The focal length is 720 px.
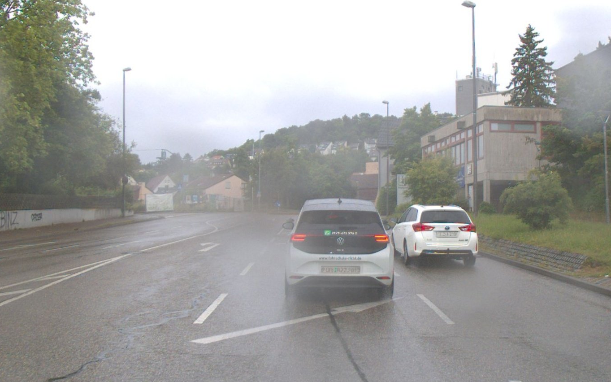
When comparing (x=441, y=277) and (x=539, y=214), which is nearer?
(x=441, y=277)

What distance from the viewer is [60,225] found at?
4042 centimetres

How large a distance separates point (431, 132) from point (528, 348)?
55707 millimetres

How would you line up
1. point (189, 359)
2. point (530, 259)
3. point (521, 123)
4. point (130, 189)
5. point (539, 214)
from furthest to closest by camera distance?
1. point (130, 189)
2. point (521, 123)
3. point (539, 214)
4. point (530, 259)
5. point (189, 359)

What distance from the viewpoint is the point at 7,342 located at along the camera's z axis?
798 centimetres

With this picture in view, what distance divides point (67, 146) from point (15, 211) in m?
8.39

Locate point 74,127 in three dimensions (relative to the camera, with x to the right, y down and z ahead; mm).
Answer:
(-12499, -3301, 39904)

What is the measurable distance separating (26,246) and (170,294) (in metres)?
15.3

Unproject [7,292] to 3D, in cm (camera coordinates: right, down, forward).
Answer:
(-504, 164, 1251)

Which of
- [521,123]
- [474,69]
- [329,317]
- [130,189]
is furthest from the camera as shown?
[130,189]

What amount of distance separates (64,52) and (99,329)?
34.2 meters

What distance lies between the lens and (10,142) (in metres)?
32.8

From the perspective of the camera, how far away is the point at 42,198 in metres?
38.0

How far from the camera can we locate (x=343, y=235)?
429 inches

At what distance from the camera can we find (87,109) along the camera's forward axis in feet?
136

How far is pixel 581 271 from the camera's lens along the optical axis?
1450 centimetres

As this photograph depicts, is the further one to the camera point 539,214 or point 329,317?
point 539,214

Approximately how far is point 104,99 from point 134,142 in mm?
3469

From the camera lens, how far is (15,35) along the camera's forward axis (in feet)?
99.6

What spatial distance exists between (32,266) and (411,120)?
179ft

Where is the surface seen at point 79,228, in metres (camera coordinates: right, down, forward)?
(-11.13, 1.80, 36.29)

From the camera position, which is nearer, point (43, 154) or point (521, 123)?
point (43, 154)

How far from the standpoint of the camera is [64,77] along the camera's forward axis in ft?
128
